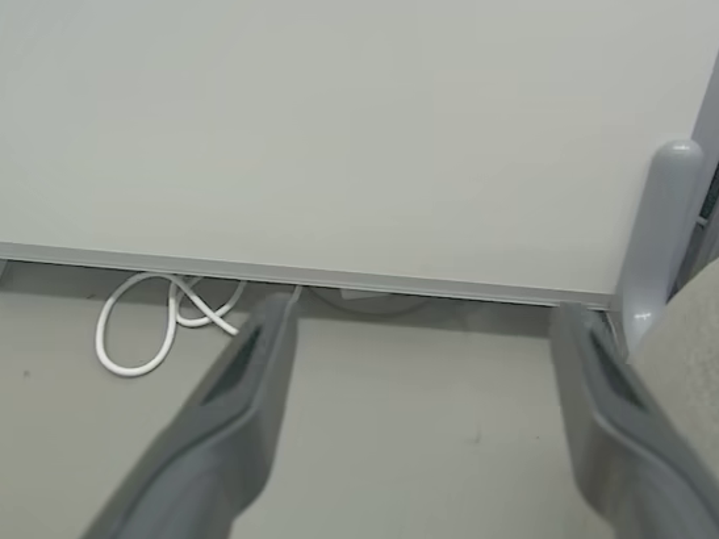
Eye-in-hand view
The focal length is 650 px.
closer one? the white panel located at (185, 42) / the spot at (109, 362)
white panel located at (185, 42)
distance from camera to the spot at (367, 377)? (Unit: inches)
24.8
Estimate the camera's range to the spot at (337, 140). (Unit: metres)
0.551
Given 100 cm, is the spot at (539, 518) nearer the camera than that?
Yes
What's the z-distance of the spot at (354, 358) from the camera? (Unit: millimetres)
650
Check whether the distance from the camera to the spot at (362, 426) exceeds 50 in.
No
